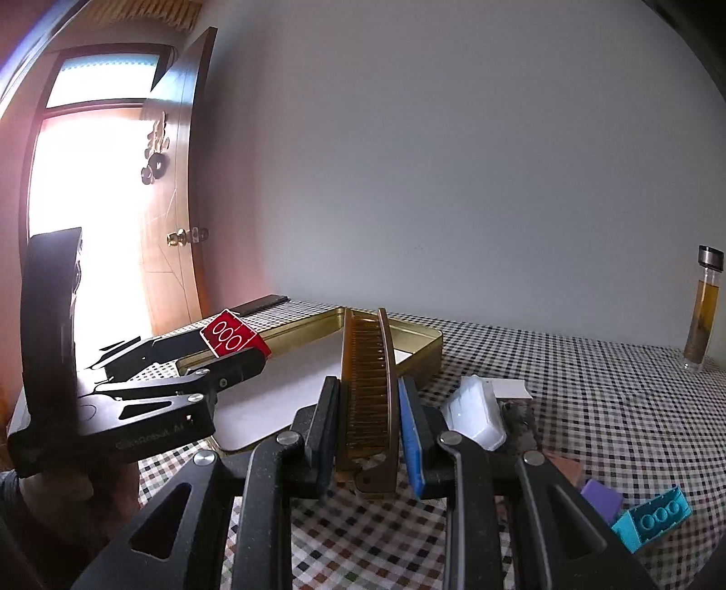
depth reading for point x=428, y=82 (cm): 41.0
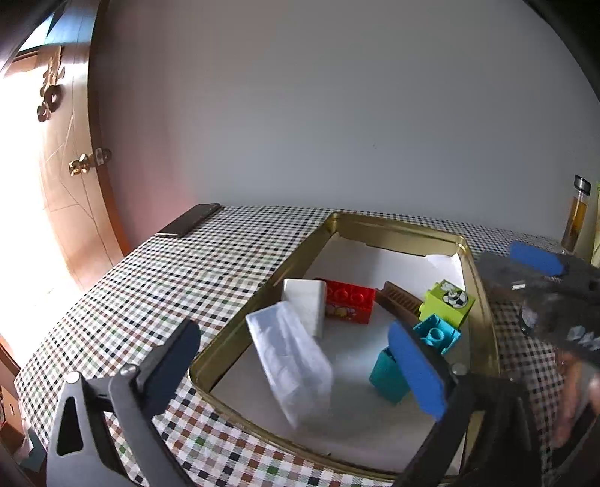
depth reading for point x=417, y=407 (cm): 12.1
